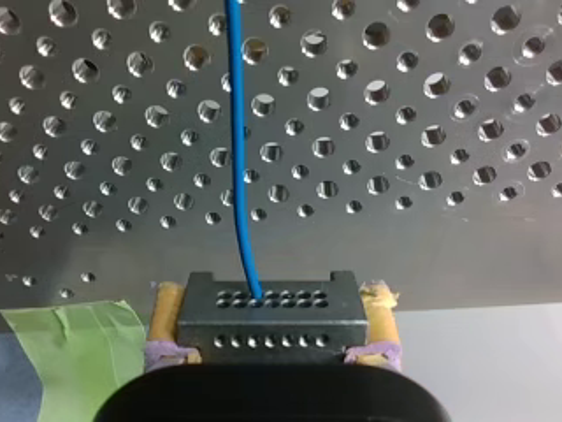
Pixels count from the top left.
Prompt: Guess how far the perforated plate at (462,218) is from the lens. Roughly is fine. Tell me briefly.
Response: In this image, the depth of the perforated plate at (462,218) is roughly 22 cm.

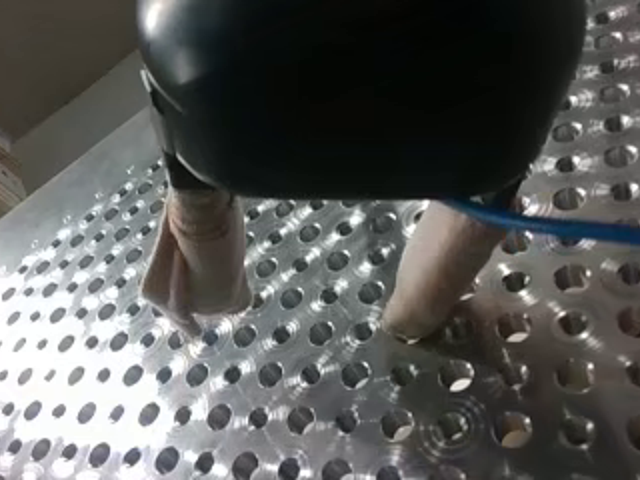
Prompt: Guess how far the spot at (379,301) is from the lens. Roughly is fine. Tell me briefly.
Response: In this image, the depth of the spot at (379,301) is roughly 18 cm.

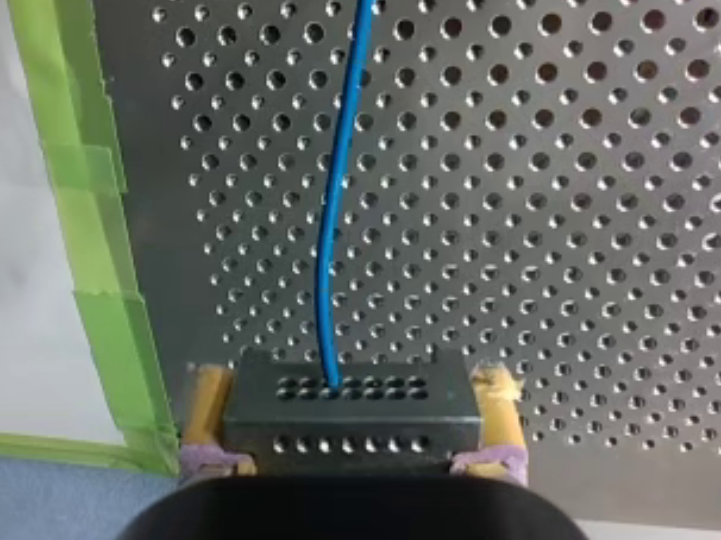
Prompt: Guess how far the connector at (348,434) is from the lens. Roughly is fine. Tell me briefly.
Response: In this image, the depth of the connector at (348,434) is roughly 11 cm.

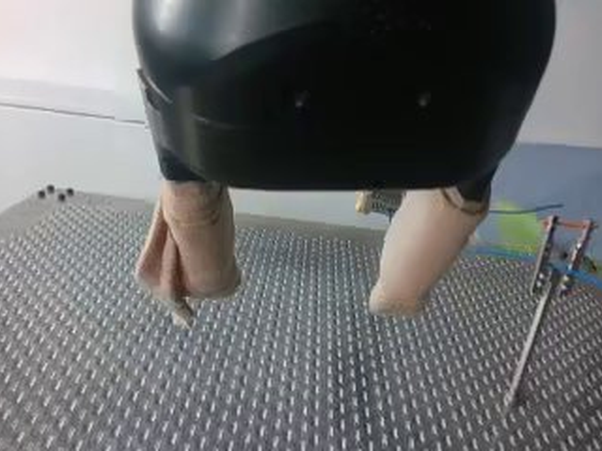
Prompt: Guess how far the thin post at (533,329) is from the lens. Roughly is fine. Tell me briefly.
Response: In this image, the depth of the thin post at (533,329) is roughly 47 cm.

